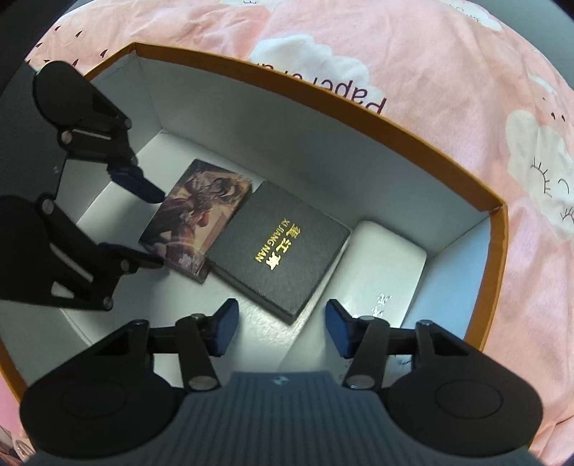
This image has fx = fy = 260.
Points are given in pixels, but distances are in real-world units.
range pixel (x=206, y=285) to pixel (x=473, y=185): 19.6 centimeters.
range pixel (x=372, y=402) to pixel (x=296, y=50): 29.3 centimeters.
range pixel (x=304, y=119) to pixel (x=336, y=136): 2.2 centimeters.
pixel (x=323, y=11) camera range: 23.1 centimeters.
